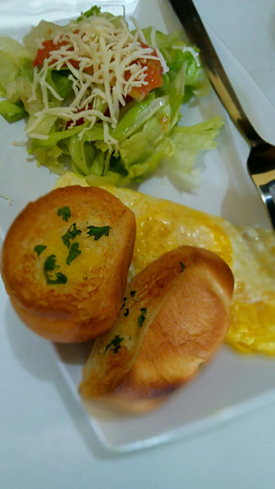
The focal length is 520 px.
The toasted bread at (x=162, y=331) — real length?
(A) 4.1 cm (B) 8.5 cm
-> B
What's the depth of the toasted bread at (x=162, y=331) in this frame?
(A) 23.4 cm (B) 51.4 cm
-> A
